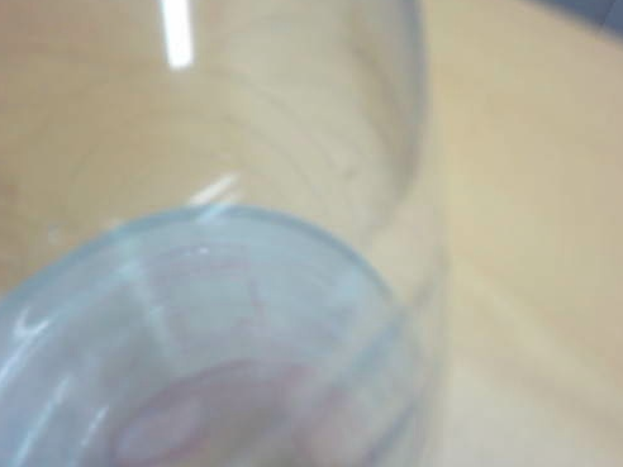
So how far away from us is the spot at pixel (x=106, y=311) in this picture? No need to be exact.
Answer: 10 inches.
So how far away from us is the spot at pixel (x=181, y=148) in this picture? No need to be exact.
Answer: 13 inches.
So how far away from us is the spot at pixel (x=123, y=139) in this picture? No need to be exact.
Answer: 13 inches.
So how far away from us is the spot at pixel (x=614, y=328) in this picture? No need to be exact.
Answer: 12 inches.
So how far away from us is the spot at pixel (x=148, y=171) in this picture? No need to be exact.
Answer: 12 inches.
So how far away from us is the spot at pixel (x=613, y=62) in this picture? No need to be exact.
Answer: 20 inches.
